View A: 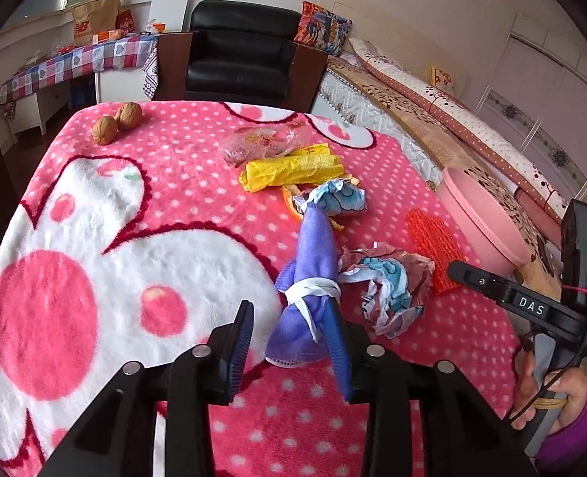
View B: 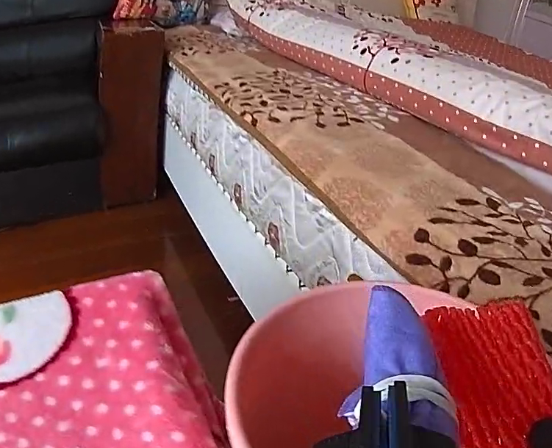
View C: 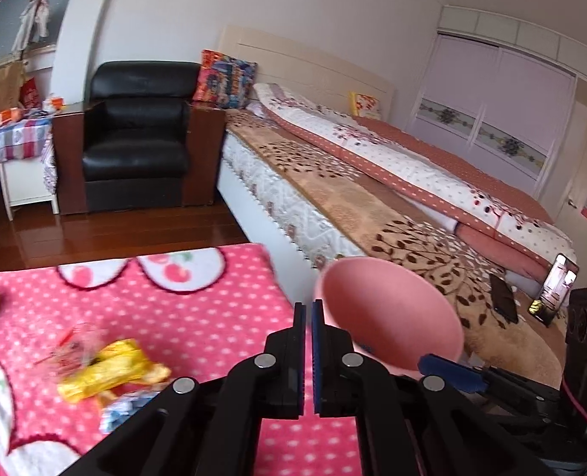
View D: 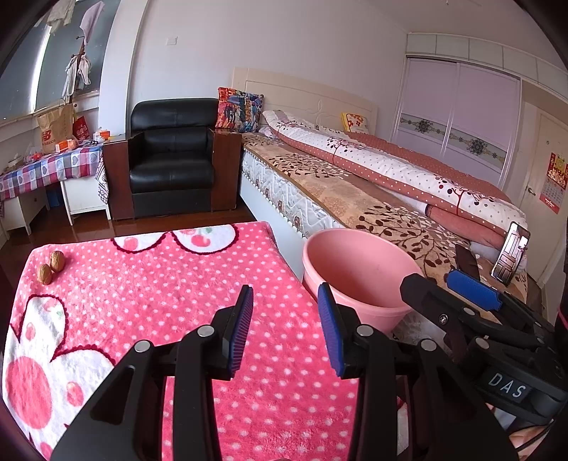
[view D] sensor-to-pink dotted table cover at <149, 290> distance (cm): 25.7
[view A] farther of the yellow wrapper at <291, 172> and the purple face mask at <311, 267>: yellow wrapper
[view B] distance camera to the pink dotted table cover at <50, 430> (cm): 22.4
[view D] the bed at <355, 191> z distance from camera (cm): 70.2
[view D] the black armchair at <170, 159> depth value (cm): 123.2
